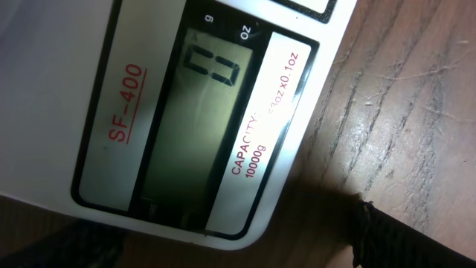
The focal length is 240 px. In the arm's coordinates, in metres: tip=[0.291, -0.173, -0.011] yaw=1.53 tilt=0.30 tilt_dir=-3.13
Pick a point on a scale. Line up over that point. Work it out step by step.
Scale: pixel (161, 91)
Going straight down, the gripper lands at: (237, 219)
Offset right in the picture: about -0.021 m
Offset up in the picture: about 0.049 m
Picture right, in the arm's axes = (cos(yaw), sin(yaw)) = (cos(1.53), sin(1.53)) = (0.041, 0.999)
Picture up, in the arm's axes = (-sin(yaw), cos(yaw)) = (-0.999, 0.041)
Move = offset right * picture right + offset up * picture up = -0.021 * (0.041, 0.999) + 0.049 * (-0.999, 0.041) = (-0.050, -0.019) m
New position = tip + move = (0.291, -0.173) + (-0.050, -0.019) = (0.241, -0.192) m
Length of the move = sqrt((-0.050)^2 + (-0.019)^2) = 0.053 m
Lined up before moving (within 0.02 m)? 0.053 >= 0.02, so no
